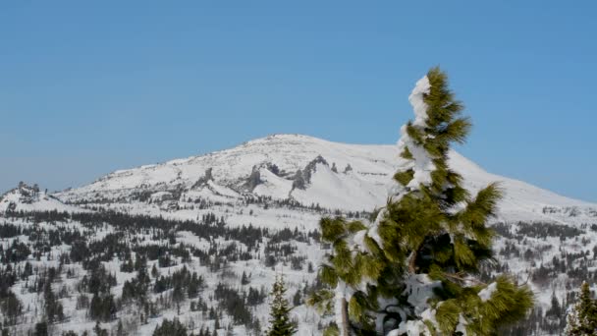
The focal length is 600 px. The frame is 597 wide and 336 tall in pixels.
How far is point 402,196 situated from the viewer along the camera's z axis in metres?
11.2

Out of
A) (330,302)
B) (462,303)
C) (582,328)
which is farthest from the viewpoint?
(582,328)

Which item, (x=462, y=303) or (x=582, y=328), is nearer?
(x=462, y=303)

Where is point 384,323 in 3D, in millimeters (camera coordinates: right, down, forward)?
(1597, 2893, 11227)

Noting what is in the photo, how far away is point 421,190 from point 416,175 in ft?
1.01

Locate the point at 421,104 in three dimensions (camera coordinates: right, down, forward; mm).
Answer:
(2430, -1249, 11906)

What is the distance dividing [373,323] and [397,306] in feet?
2.10

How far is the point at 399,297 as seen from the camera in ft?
36.5

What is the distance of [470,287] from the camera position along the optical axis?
35.2ft

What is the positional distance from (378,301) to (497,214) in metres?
2.87

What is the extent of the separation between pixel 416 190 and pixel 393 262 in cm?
171

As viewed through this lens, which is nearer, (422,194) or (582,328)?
(422,194)

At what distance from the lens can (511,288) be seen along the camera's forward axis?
31.3 feet

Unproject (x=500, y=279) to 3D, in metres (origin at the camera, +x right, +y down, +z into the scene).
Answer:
(3.24, 1.79, 9.70)

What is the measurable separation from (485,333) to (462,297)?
2.79ft

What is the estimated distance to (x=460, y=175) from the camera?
11945 mm

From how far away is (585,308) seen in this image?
34.3m

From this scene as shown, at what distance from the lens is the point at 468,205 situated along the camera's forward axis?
37.8ft

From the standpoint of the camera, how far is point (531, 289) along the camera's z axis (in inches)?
381

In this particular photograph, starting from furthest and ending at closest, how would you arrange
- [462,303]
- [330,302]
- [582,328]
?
[582,328] > [330,302] > [462,303]

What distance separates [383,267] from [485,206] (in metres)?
2.49

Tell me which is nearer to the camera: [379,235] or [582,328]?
[379,235]

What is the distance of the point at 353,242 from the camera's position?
1065cm
